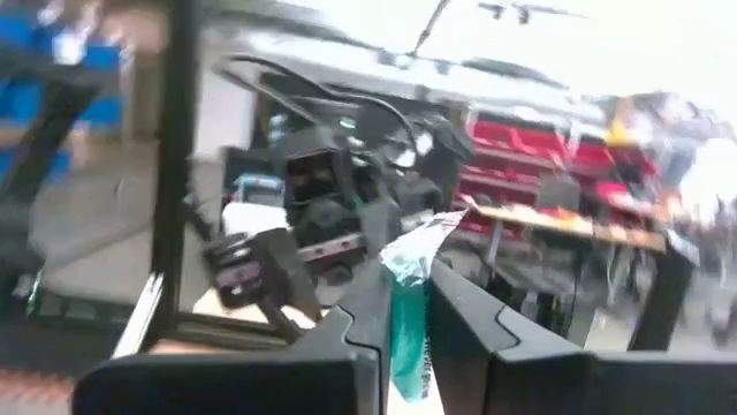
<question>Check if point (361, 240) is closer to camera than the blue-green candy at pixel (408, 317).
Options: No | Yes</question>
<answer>No</answer>
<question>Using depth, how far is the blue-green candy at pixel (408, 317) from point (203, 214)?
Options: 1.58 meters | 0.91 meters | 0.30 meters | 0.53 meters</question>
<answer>0.53 meters</answer>
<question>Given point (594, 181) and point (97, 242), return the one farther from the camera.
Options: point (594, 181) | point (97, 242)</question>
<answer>point (594, 181)</answer>
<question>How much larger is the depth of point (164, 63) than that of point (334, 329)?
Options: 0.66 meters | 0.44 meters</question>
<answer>0.44 meters</answer>
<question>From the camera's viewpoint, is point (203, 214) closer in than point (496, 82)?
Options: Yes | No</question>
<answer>Yes</answer>
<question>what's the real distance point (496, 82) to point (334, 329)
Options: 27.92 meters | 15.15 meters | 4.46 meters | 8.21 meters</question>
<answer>4.46 meters</answer>
